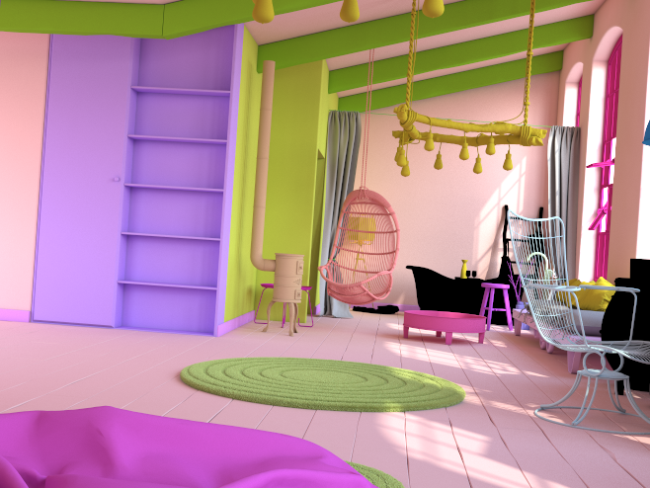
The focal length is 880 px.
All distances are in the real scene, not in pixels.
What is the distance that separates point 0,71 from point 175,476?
7422 mm

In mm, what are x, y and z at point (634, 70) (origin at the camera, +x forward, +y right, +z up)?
(9096, 3194, 1790)

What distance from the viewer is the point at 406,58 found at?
11.4 meters

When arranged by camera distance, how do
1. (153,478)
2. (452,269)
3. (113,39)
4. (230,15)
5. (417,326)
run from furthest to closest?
(452,269) → (417,326) → (113,39) → (230,15) → (153,478)

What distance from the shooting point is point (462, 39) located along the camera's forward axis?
36.7 feet

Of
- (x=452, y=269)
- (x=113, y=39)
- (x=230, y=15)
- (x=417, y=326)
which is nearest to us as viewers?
(x=230, y=15)

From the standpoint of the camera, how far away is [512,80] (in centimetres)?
1347

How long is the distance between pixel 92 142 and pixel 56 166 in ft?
1.38

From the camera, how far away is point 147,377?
5.67 meters

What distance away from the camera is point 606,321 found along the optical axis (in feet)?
22.3

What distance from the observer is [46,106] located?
27.8 ft

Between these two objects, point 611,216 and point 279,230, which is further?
point 279,230

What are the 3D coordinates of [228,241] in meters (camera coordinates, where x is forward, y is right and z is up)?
(8.60, -0.95, 0.02)

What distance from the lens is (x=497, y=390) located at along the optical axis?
618cm

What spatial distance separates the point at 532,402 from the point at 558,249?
238 inches

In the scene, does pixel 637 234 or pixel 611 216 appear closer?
pixel 637 234

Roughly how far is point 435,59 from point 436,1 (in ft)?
24.8

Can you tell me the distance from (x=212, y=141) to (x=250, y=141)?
1.13m

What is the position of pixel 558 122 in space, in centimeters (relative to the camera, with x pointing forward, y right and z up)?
(1329, 353, 184)

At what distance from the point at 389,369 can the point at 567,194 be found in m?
5.98

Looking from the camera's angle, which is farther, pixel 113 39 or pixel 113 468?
pixel 113 39

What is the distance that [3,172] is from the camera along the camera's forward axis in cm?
849

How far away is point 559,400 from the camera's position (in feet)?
17.8
